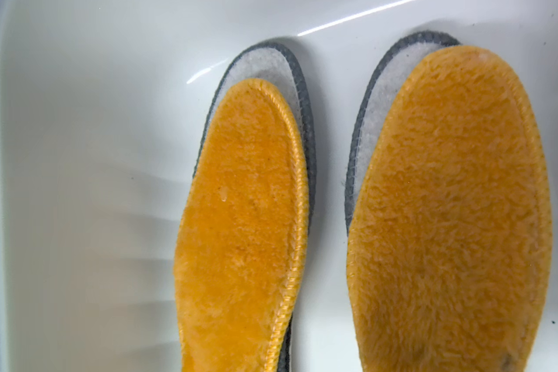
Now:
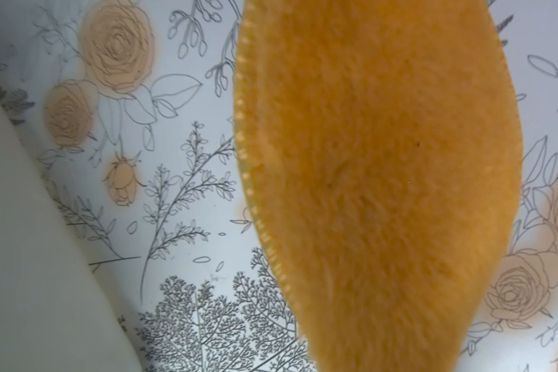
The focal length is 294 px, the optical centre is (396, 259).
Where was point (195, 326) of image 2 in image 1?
out of view
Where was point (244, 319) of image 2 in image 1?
out of view
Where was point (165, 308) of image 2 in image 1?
out of view
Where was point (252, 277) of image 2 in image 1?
out of view
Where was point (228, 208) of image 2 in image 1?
out of view
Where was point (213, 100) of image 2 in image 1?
out of view
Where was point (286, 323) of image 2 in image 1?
out of view
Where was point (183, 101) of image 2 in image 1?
out of view
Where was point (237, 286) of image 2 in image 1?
out of view
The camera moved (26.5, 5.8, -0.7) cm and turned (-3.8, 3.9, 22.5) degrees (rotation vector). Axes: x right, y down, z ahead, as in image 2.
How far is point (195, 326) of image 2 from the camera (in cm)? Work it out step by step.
In image 1: out of view, so can't triangulate
Depth by eye ≈ 14.4 cm
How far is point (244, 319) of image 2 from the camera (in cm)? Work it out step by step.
In image 1: out of view, so can't triangulate
Depth by eye ≈ 13.9 cm
